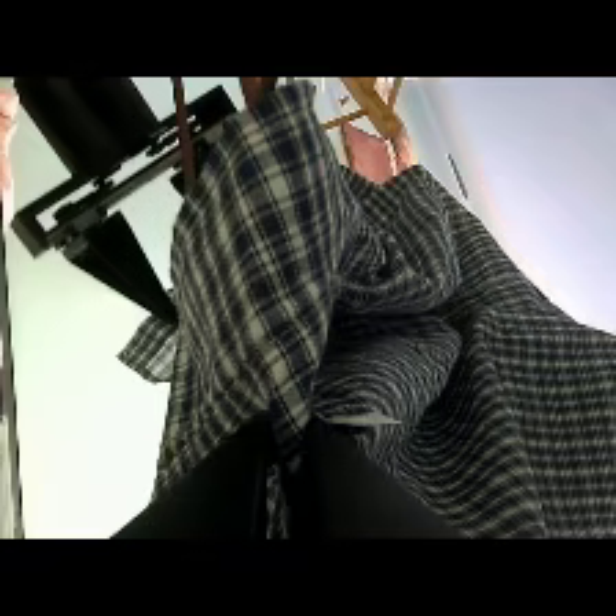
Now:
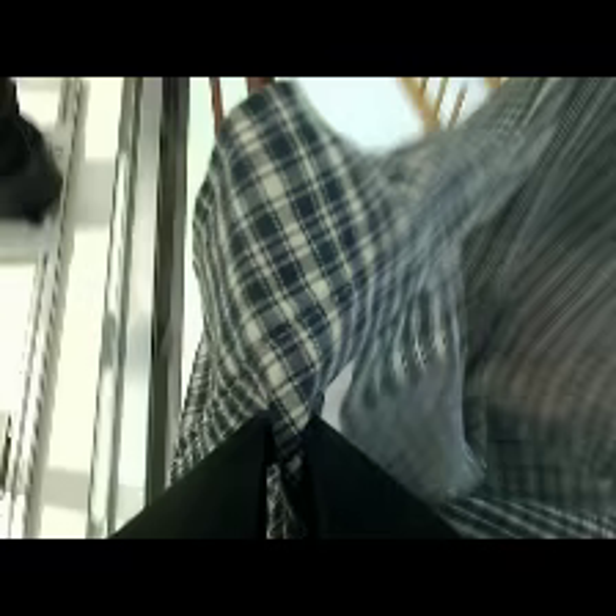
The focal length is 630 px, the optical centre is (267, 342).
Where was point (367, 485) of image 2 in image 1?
on the gripper
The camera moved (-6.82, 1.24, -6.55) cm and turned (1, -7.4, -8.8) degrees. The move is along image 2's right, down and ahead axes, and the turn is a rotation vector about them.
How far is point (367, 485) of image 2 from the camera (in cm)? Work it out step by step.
Same point in image 1: it moves with the camera, so can't triangulate
Depth ~ 12.4 cm
